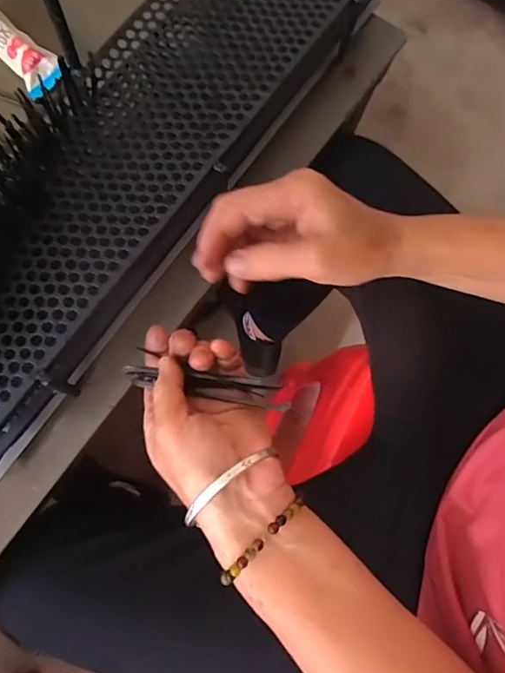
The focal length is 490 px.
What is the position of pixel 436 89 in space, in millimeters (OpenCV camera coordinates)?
(447, -601, 1193)

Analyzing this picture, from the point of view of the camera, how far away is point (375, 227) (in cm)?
29.7

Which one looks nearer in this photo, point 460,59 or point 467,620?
point 467,620

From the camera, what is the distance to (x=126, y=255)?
0.363 meters

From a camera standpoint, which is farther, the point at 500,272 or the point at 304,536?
the point at 500,272

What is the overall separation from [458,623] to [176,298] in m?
0.318

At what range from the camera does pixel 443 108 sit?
1187 mm

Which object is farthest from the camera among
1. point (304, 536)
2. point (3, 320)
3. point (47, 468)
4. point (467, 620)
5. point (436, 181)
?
point (436, 181)

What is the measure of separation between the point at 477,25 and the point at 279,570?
1537 mm

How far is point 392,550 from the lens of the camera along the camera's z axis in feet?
1.443

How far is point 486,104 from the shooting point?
121.5 cm

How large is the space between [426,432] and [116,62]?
16.61 inches

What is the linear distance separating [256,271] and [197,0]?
293mm

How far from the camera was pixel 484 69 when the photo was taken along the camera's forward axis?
1.246 metres

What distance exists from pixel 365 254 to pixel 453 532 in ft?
0.626

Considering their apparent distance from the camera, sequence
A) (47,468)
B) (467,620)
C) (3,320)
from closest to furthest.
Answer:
(467,620) < (3,320) < (47,468)

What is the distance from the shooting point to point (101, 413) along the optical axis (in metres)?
0.414

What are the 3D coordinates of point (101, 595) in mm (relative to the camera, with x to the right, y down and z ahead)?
(-126, 215, 404)

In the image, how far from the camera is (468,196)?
114.5 centimetres

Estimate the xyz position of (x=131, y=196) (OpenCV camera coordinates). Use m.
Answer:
(-0.095, -0.110, 0.379)

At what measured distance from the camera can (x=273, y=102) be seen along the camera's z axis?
0.417 metres

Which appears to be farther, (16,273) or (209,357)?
(16,273)

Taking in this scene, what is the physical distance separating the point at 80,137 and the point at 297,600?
0.368 meters
